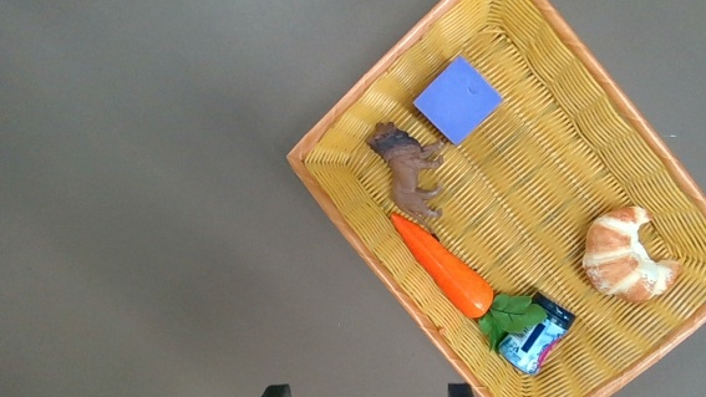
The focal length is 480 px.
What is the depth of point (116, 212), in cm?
56.5
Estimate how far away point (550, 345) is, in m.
0.492
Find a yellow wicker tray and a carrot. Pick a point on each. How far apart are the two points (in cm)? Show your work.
Yellow wicker tray: at (565, 153), depth: about 50.9 cm
Carrot: at (466, 289), depth: about 50.2 cm
Difference across the image: about 17.8 cm
Depth difference = 50.9 - 50.2 = 0.7 cm
Distance = sqrt(difference across the image^2 + depth difference^2) = sqrt(17.8^2 + 0.7^2) = 17.8 cm
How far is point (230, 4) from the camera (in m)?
0.528
